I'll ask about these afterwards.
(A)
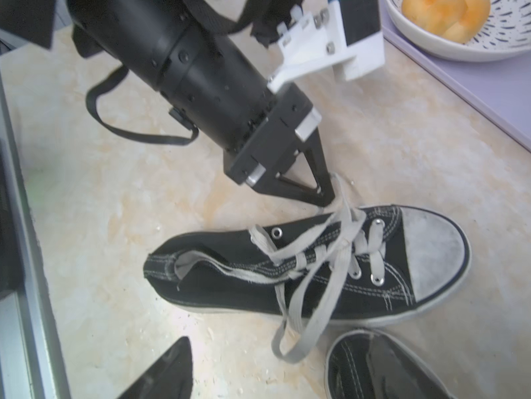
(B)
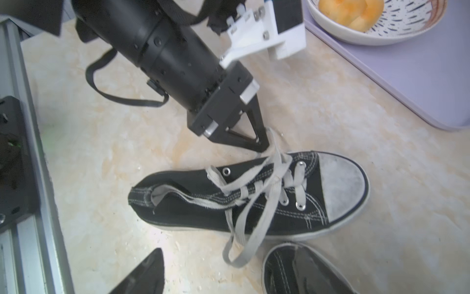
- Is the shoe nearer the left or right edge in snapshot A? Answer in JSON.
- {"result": "right"}
